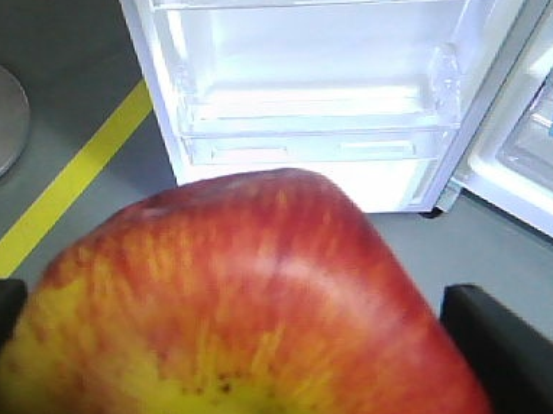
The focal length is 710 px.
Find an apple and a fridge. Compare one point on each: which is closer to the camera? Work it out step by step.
Apple: at (229, 358), depth: about 8.8 cm
Fridge: at (416, 18), depth: about 66.1 cm
Comparison: 8.8 < 66.1
Closer: apple
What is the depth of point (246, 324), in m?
0.09
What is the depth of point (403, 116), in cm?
75.2
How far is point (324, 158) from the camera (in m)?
0.77
